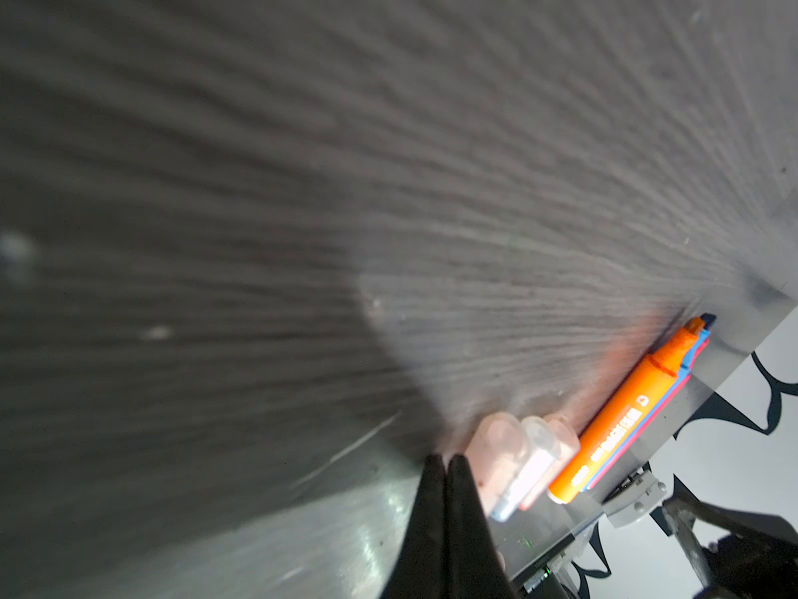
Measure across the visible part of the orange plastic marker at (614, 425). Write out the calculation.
Actual size ≈ 12.0 cm
Endpoints: (553, 499), (701, 320)
Size in the image = √((701 − 553)² + (499 − 320)²) = 232 px
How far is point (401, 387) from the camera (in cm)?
6.8
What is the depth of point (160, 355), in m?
0.038
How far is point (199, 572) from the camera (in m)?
0.066
